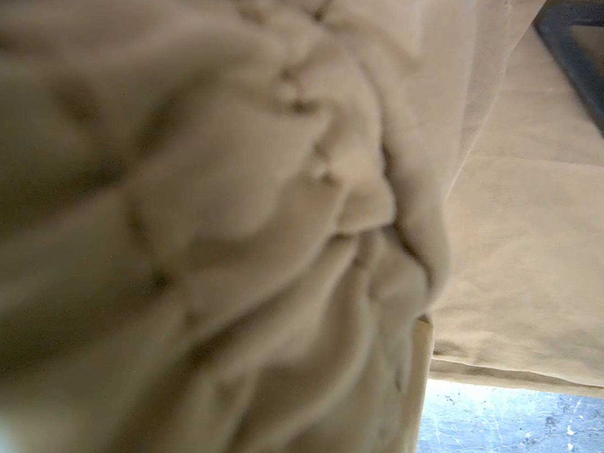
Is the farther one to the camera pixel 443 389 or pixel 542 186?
pixel 443 389

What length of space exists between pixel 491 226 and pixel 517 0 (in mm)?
128

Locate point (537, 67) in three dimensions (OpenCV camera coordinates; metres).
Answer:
(0.142, -0.091, 0.205)

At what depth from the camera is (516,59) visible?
20.4 centimetres

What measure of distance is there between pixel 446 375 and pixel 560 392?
7.9 centimetres

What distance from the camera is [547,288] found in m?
0.238

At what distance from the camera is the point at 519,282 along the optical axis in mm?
239

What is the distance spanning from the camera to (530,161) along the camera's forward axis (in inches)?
8.64

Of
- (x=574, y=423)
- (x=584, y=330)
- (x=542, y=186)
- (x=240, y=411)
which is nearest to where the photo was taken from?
(x=240, y=411)

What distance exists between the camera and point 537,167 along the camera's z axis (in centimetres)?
22.0

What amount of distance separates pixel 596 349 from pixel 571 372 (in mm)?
22

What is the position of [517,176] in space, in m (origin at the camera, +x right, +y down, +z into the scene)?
(0.141, -0.031, 0.222)

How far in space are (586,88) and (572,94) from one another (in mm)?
28

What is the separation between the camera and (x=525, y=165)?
0.220 metres

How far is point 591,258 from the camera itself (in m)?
0.229

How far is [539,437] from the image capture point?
0.272 meters

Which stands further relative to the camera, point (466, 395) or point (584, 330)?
point (466, 395)

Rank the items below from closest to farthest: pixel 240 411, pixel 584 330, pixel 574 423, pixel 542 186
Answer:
1. pixel 240 411
2. pixel 542 186
3. pixel 584 330
4. pixel 574 423

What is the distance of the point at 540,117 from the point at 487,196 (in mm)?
53

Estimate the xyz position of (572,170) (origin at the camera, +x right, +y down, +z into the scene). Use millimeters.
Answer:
(171, -33, 218)

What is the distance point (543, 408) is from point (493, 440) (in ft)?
0.148

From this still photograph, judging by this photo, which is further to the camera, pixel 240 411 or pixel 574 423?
pixel 574 423

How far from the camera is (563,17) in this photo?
7.24 inches
